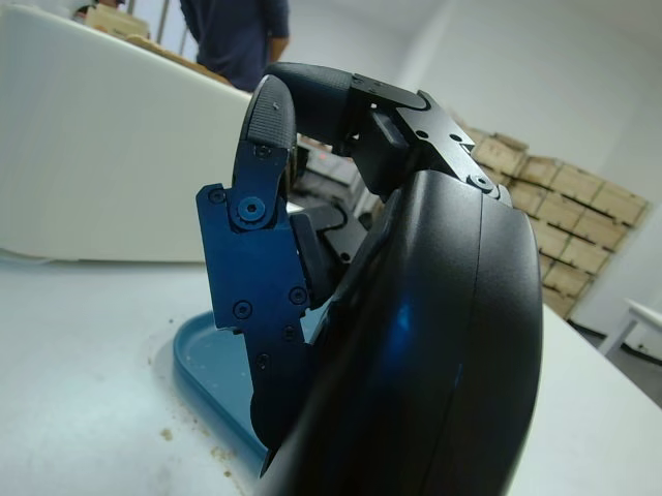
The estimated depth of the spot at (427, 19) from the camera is 235.1 centimetres.
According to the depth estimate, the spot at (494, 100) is 244.3 centimetres from the camera.
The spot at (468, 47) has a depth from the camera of 236.3 centimetres.
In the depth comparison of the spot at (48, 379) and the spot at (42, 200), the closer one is the spot at (48, 379).
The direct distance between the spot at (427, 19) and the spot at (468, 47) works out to 37.3 centimetres.
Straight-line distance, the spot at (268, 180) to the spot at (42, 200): 20.4 centimetres.
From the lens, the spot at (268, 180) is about 8.0 centimetres away.
